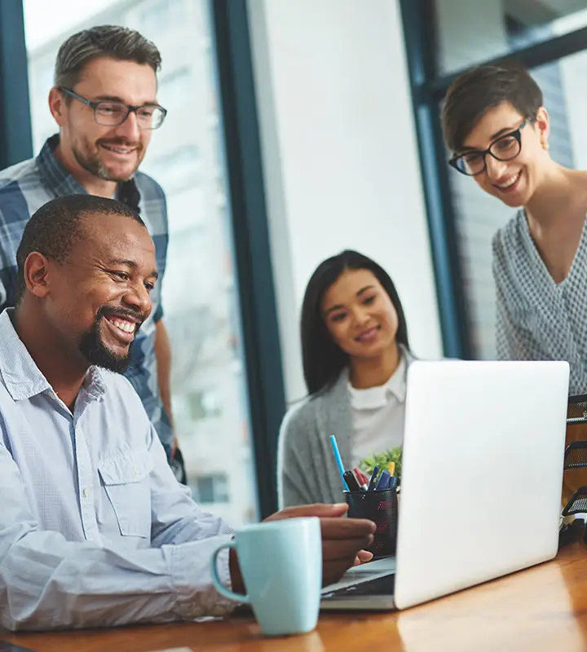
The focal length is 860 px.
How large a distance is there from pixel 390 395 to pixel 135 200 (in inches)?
32.2

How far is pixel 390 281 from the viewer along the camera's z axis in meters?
2.36

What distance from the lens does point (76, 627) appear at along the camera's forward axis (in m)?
1.02

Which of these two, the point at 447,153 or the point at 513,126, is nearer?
the point at 513,126

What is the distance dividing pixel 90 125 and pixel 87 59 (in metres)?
0.15

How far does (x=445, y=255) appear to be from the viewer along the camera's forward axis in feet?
10.3

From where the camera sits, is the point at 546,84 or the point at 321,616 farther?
the point at 546,84

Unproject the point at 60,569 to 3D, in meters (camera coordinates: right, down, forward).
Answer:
(-0.27, 0.29, 1.01)

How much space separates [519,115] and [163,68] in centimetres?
98

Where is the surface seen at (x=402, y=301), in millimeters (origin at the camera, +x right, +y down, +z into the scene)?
(379, -84, 2996)

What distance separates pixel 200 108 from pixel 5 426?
165 centimetres

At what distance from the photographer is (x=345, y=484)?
1.33 m

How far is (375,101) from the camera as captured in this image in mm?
3096

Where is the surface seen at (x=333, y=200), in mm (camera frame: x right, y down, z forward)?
(137, -428, 2922)

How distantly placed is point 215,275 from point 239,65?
0.70 metres

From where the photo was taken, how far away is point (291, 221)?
2781 millimetres

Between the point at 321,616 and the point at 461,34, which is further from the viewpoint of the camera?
the point at 461,34

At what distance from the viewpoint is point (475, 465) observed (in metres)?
1.02

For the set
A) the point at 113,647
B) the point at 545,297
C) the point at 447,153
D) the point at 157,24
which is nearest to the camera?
the point at 113,647

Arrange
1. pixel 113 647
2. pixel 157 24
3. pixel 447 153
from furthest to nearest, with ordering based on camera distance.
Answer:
pixel 447 153 > pixel 157 24 > pixel 113 647

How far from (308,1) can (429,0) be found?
1.81 feet

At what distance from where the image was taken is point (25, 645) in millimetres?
958

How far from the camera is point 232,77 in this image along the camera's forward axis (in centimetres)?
279
